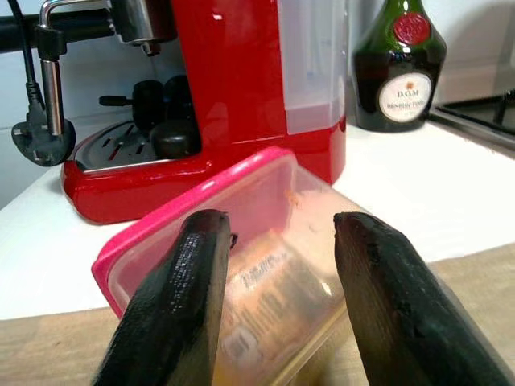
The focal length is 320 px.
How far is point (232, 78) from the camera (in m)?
0.229
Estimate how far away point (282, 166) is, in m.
0.148
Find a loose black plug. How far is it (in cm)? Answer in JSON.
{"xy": [37, 141], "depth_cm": 27.7}
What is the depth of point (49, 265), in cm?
22.3
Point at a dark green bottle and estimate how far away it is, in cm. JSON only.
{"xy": [399, 68], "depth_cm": 35.1}
